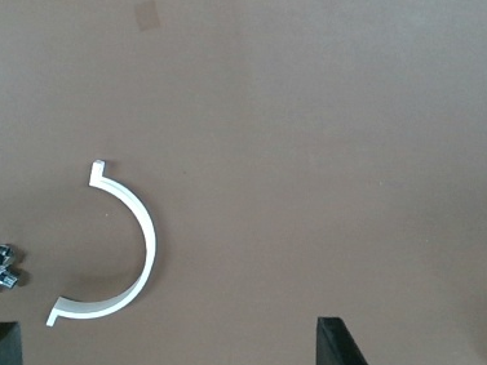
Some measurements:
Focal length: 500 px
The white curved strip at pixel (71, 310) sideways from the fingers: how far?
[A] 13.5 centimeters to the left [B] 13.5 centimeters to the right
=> A
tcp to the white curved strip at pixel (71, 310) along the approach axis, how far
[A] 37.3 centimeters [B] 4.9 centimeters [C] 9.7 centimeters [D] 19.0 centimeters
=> A
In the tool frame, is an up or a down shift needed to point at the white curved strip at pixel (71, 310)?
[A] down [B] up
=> A
